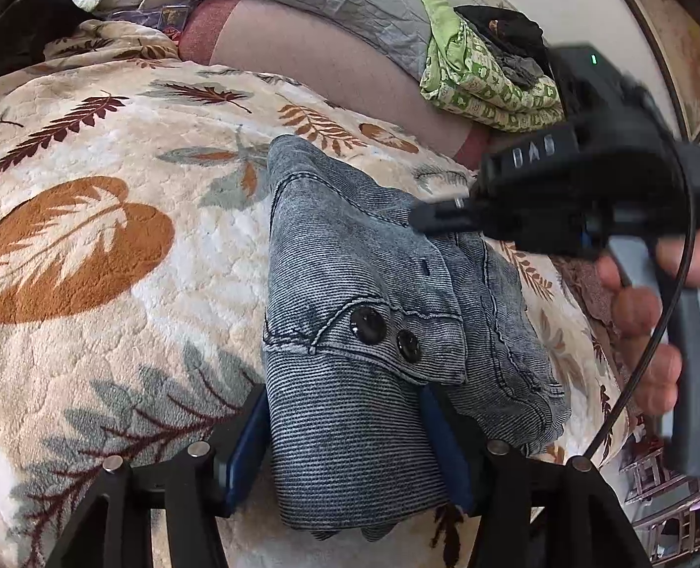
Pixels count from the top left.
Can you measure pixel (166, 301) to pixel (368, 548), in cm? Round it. around 15 cm
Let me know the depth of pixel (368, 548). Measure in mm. around 96 mm
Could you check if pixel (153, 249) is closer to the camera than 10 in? yes
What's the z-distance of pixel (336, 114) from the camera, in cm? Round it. around 44 cm
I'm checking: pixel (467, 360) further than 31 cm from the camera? no
